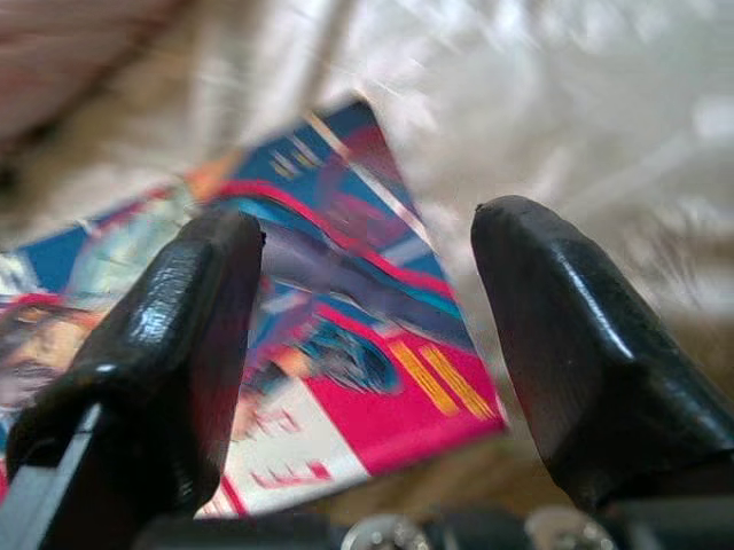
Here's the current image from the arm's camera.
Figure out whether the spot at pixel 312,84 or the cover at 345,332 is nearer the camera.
The closer one is the cover at 345,332.

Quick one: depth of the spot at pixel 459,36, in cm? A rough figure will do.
It's 24 centimetres away.

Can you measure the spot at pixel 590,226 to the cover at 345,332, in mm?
That's roughly 107 millimetres.

